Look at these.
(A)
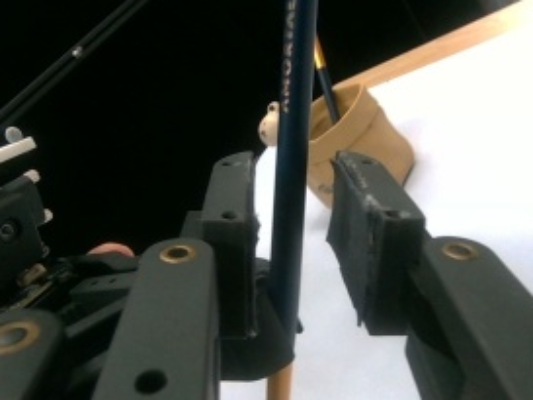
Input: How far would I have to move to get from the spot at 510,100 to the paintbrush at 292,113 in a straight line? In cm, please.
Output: 27.9
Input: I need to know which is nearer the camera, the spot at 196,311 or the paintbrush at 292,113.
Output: spot at 196,311
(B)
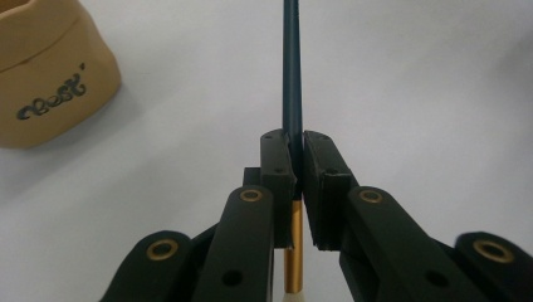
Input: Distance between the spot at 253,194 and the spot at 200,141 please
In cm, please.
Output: 10.7
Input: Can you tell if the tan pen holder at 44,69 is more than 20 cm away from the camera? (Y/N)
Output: N.
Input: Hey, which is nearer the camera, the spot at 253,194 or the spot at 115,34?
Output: spot at 253,194
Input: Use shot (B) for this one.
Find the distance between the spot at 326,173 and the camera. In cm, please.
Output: 7.9
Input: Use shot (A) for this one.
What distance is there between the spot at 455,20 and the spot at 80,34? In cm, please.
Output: 113.1
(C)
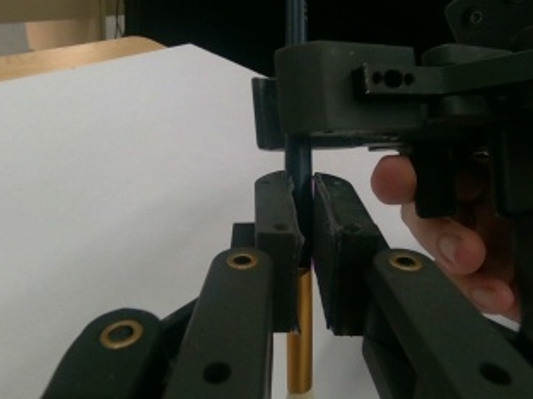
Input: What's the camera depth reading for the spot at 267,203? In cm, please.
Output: 8.8
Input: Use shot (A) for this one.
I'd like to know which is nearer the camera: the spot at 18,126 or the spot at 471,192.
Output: spot at 471,192
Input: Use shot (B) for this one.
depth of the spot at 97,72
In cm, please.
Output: 14.6
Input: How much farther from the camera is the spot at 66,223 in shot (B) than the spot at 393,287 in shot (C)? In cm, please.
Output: 8.1
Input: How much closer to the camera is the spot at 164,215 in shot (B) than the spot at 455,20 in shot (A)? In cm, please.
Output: 121.1
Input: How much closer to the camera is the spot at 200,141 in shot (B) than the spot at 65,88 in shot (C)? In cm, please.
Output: 19.6
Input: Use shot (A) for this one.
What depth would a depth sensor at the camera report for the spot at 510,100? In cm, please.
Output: 29.9
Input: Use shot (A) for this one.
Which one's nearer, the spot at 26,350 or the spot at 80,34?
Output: spot at 26,350
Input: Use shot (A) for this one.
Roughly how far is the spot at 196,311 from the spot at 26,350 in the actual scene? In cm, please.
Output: 2.2
